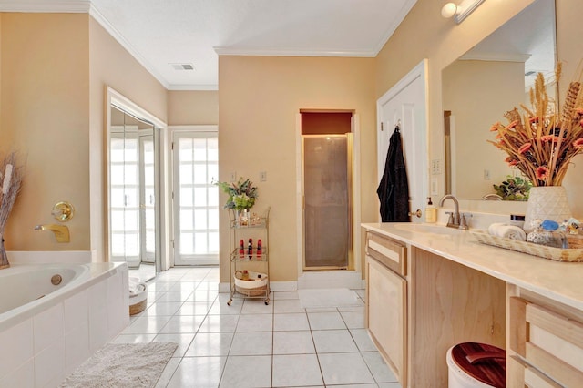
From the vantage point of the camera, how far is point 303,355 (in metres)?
1.84

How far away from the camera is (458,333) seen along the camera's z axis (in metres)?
1.36

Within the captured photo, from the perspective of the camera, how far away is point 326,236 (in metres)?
3.30

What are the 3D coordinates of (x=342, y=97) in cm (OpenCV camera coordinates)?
(57, -107, 311)

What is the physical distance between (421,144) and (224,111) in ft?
6.54

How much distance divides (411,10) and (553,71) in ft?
5.05

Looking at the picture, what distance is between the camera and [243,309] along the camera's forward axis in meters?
2.61

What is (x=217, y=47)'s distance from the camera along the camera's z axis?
117 inches

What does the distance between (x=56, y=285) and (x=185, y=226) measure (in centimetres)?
198

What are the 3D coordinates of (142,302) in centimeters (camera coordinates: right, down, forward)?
(-136, 99, 254)

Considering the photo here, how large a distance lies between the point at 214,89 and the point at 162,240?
225 centimetres

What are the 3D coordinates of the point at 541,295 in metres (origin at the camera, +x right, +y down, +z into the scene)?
(0.65, 0.27, 0.73)

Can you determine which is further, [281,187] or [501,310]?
[281,187]

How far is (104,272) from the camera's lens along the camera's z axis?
193 centimetres

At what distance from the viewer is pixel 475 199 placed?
1.61m

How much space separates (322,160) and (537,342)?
269 centimetres

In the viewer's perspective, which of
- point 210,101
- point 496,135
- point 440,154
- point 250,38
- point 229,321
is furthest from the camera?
point 210,101

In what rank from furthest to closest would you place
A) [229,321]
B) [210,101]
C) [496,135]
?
[210,101] > [229,321] > [496,135]

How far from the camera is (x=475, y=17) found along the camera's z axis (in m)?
1.60

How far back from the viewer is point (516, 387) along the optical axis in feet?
2.62

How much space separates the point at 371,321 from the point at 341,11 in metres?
2.50

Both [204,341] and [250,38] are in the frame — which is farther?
[250,38]

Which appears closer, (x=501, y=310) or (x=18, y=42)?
(x=501, y=310)
